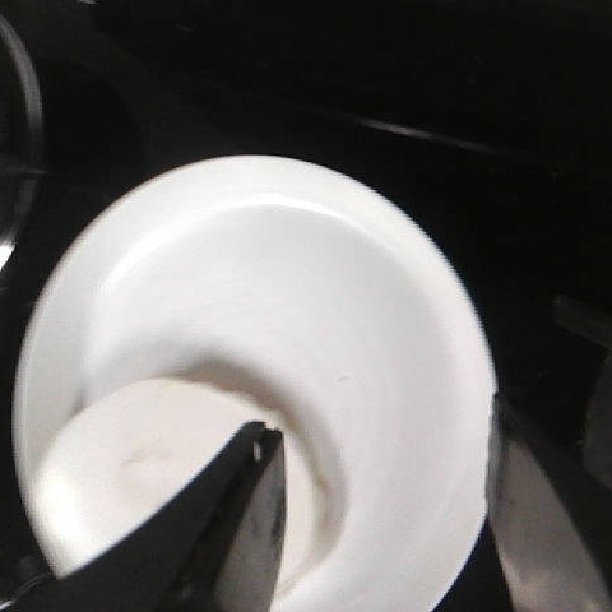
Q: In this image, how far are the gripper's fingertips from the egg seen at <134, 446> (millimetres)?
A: 167mm from the fingertips.
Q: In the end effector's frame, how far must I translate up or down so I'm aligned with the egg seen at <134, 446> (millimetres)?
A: Shift 74mm down.
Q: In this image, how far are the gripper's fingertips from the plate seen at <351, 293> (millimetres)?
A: 119mm from the fingertips.
